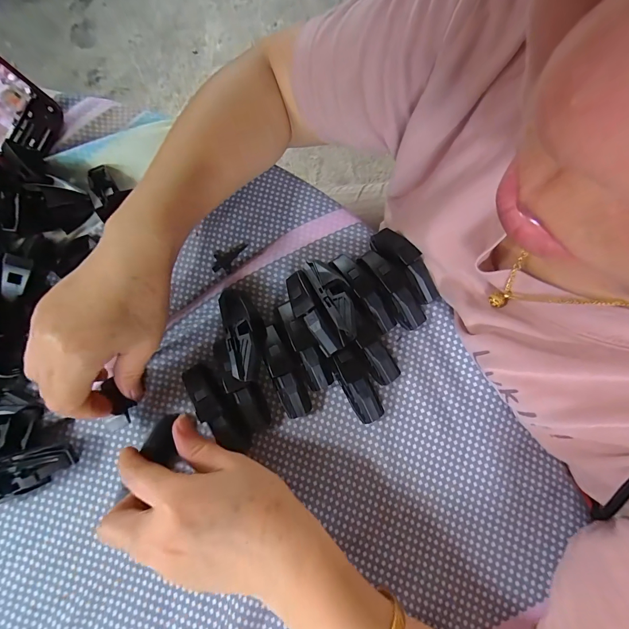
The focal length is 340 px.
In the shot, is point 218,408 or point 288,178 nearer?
point 218,408

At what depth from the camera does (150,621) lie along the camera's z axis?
0.229 metres

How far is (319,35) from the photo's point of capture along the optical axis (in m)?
0.249

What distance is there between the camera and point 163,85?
51.05 inches

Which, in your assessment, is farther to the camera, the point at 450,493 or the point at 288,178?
the point at 288,178

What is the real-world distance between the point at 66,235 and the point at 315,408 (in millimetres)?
257

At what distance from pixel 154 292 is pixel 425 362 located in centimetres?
20.6

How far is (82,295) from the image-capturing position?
205 millimetres

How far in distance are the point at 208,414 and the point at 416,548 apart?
6.95 inches

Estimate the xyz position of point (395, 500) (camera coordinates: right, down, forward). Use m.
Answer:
(0.059, 0.135, 0.247)

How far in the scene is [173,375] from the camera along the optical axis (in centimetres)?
26.5

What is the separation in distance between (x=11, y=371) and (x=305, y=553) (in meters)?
0.247

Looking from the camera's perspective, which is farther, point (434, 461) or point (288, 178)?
point (288, 178)

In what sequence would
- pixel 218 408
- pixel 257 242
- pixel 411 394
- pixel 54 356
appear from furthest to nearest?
pixel 257 242 → pixel 411 394 → pixel 218 408 → pixel 54 356

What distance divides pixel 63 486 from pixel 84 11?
2022mm

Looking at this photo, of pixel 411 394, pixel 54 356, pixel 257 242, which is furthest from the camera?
pixel 257 242

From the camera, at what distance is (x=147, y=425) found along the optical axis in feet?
0.840

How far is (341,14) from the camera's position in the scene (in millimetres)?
241

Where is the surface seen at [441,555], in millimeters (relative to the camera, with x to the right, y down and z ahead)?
(90, 172, 241)

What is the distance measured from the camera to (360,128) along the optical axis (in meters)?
0.266

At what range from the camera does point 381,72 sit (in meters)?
0.227

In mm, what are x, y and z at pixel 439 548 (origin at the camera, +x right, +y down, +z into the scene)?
(90, 168, 242)

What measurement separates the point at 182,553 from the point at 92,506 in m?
0.108
